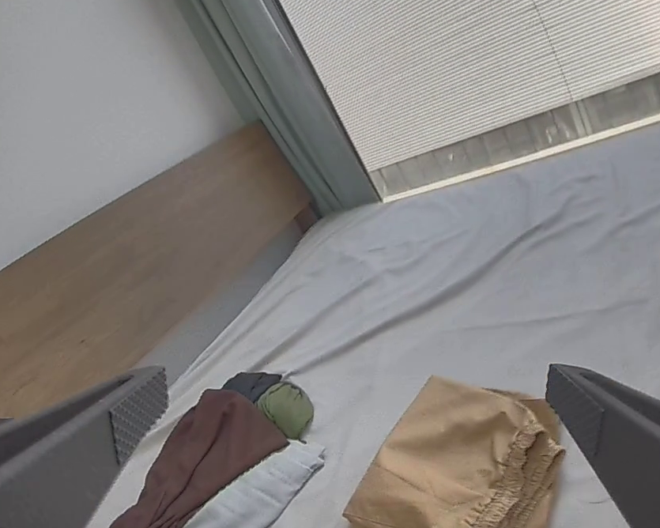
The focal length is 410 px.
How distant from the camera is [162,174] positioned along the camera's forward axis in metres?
1.209

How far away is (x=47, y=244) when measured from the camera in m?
0.945

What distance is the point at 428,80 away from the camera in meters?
1.234

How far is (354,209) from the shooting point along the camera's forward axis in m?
1.573

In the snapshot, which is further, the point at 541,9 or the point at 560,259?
the point at 541,9

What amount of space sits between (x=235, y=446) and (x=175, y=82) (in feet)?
3.990

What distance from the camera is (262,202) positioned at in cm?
147.8

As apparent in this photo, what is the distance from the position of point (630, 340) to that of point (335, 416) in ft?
1.586

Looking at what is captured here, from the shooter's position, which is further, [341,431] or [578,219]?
[578,219]

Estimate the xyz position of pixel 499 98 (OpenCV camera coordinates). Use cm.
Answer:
(54.1, -50.6, 115.7)

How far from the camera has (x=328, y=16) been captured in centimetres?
127.0

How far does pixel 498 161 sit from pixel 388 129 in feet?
1.342

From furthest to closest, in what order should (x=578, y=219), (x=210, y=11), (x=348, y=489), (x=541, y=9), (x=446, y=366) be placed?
1. (x=210, y=11)
2. (x=541, y=9)
3. (x=578, y=219)
4. (x=446, y=366)
5. (x=348, y=489)

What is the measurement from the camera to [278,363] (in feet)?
3.065

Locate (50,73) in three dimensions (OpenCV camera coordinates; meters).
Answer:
(-0.849, -0.517, 0.997)

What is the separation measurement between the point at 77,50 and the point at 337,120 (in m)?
0.947

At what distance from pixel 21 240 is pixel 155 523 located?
0.757 m

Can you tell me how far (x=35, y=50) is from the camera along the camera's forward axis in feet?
3.140

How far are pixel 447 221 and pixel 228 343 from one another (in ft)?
2.250

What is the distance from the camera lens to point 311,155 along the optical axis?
149.5 cm

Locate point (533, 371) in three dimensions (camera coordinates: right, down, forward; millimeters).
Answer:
(293, 167, 570)

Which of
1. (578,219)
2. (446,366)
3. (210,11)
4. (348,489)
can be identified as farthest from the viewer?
(210,11)

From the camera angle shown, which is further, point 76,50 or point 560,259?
point 76,50
